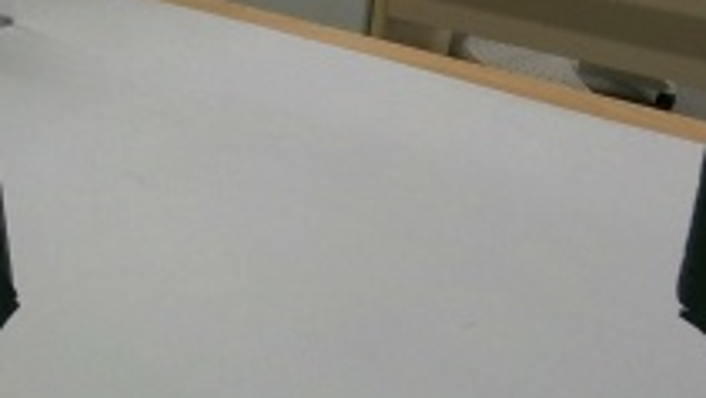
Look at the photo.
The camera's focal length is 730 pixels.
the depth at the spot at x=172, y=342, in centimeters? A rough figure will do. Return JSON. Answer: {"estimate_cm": 24}
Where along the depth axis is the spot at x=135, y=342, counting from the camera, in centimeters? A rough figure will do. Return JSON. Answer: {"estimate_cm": 23}
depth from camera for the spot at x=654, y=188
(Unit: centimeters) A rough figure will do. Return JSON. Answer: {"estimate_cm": 37}
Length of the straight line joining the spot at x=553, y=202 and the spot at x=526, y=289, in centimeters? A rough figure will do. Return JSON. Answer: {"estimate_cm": 7}
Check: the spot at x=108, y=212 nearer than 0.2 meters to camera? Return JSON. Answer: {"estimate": false}
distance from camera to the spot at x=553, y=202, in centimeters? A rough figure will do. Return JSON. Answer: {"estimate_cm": 35}
